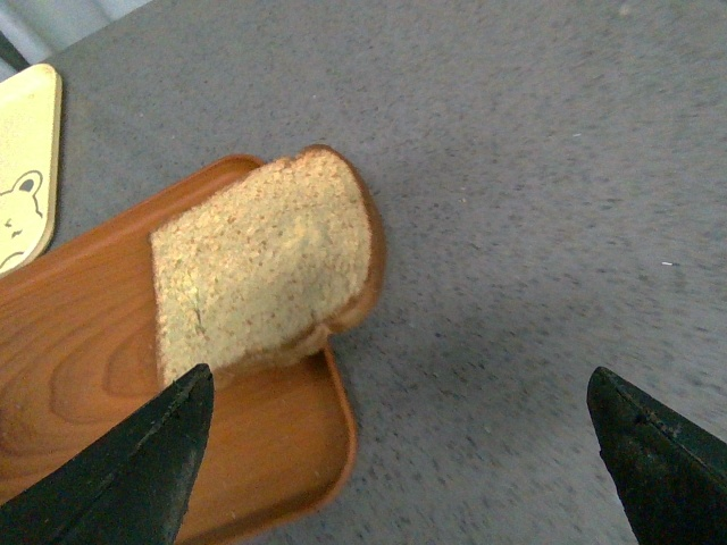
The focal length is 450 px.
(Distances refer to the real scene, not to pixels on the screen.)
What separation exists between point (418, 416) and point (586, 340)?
0.087m

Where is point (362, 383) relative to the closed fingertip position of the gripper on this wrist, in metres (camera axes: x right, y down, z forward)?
(-0.008, 0.032, 0.132)

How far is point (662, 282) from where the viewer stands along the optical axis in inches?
8.23

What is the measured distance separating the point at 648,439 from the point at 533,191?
18.4cm

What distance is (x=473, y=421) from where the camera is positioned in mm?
211

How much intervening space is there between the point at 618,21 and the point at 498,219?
0.483 feet

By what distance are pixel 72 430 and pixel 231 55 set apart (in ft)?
0.978

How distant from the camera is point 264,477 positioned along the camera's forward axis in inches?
8.94

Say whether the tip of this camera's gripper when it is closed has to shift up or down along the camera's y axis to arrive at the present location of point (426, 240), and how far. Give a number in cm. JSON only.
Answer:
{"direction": "up", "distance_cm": 4.3}

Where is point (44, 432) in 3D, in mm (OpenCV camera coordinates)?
(-198, 96, 278)

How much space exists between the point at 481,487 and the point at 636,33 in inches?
10.45

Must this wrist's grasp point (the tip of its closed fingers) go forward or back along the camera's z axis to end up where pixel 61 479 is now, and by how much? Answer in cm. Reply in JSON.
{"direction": "back", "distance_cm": 3.4}

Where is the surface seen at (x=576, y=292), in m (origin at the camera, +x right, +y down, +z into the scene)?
(0.103, 0.007, 0.219)

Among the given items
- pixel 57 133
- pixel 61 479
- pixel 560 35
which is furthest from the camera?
pixel 57 133

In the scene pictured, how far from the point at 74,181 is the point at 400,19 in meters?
0.287

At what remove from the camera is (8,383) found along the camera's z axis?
30.2 centimetres

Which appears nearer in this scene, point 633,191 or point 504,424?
point 504,424

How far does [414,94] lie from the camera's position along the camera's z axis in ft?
0.961

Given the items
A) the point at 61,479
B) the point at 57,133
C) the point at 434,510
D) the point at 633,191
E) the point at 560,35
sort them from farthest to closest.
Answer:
1. the point at 57,133
2. the point at 560,35
3. the point at 633,191
4. the point at 434,510
5. the point at 61,479

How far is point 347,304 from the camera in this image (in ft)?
0.690

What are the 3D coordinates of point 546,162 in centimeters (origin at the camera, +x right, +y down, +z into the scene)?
(10.1, -6.3, 24.8)

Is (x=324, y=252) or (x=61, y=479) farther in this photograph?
(x=324, y=252)

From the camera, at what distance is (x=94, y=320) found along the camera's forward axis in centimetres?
29.9

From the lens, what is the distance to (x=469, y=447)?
0.207 metres

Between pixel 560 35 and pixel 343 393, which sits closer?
pixel 343 393

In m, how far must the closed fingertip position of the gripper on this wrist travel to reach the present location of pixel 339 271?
0.121

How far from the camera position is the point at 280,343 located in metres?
0.219
